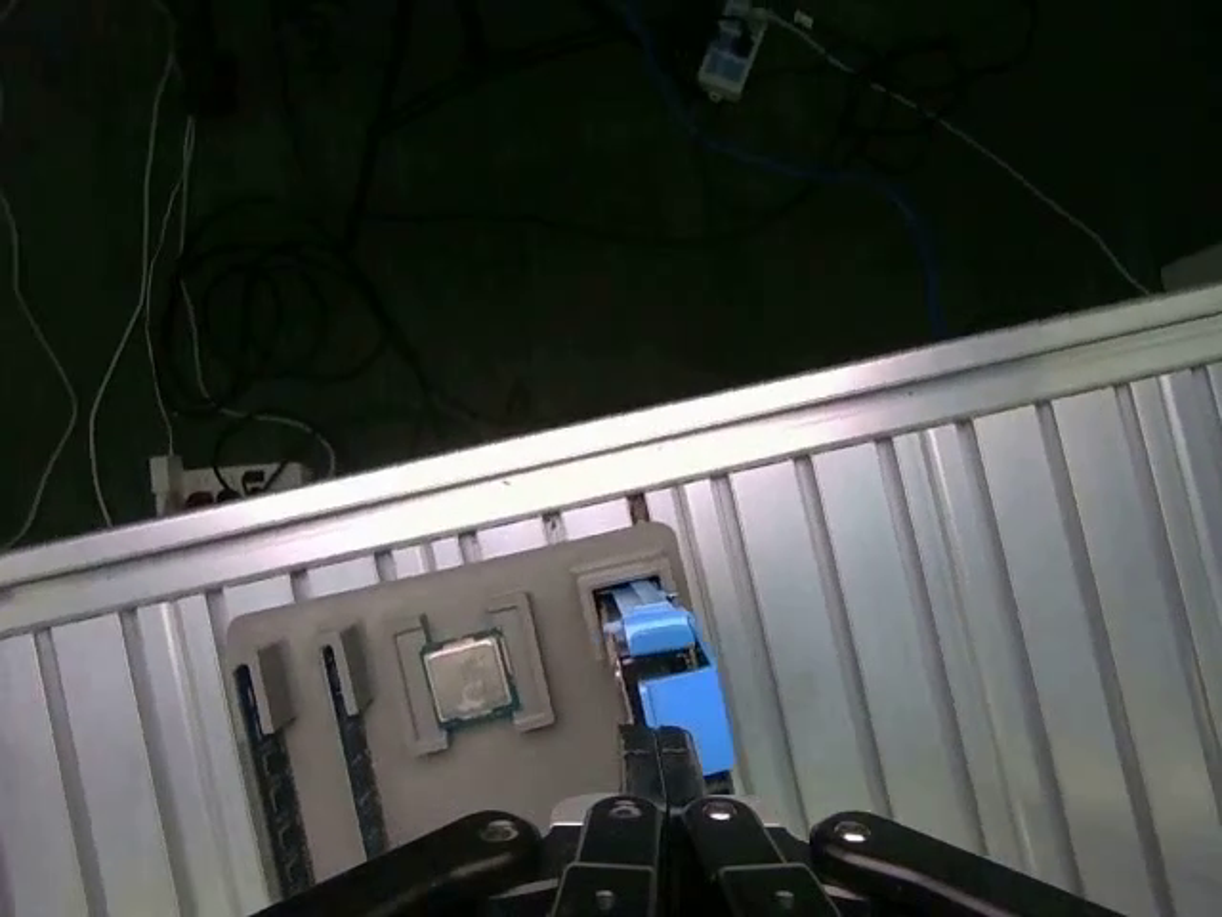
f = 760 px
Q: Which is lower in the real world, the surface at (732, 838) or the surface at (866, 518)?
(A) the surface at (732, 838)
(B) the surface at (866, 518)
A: (B) the surface at (866, 518)
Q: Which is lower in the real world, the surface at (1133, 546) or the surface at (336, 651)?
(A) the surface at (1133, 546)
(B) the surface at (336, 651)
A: (A) the surface at (1133, 546)
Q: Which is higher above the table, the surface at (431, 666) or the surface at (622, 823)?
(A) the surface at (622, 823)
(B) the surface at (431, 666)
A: (A) the surface at (622, 823)
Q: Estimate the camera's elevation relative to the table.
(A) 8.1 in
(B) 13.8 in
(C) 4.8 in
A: (B) 13.8 in
